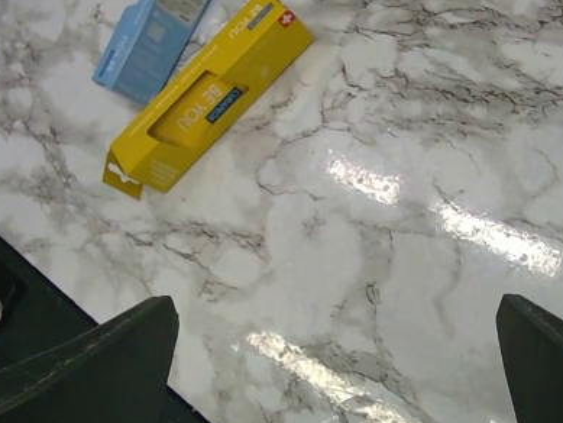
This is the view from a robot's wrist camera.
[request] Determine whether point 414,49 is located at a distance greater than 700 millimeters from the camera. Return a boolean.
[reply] false
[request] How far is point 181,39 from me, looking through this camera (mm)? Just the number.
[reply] 464
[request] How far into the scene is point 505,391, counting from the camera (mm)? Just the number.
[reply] 276
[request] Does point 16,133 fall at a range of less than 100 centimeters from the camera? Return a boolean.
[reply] true
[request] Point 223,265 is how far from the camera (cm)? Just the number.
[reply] 39.2
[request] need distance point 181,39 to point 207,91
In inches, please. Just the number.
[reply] 3.3
